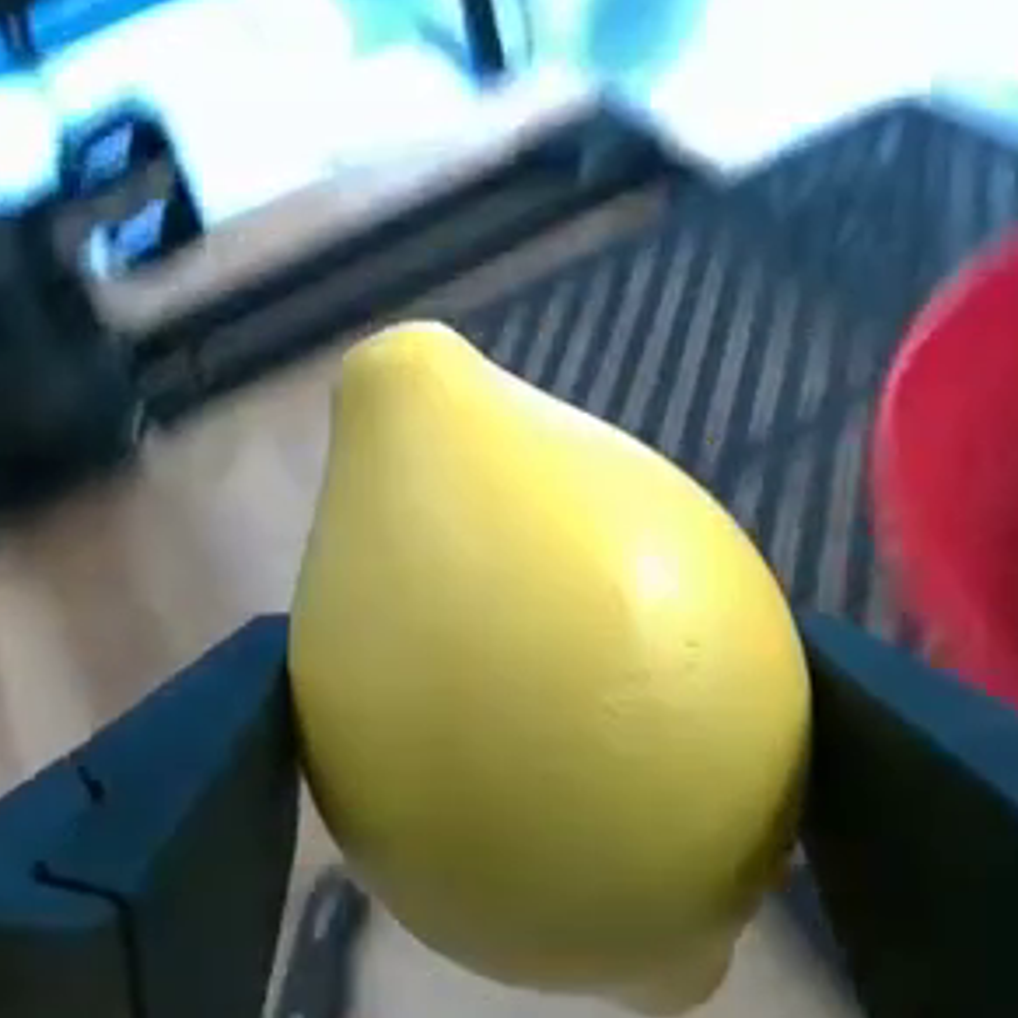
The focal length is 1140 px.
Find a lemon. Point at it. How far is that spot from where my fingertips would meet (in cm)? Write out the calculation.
Where the fingertips would meet: pixel (560, 654), depth ≈ 10.9 cm
Lemon: pixel (540, 701), depth ≈ 8.3 cm
Ahead = object depth - fingertip depth = 8.3 - 10.9 = -2.6 cm
Right of the fingertips ≈ -0.4 cm
Down from the fingertips ≈ -0.1 cm
Straight-line distance = √(ahead² + right² + down²) = √((-2.6)² + (-0.4)² + (-0.1)²) = 2.6 cm
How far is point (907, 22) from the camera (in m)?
2.317
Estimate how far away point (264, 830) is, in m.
0.086
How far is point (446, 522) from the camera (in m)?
0.089
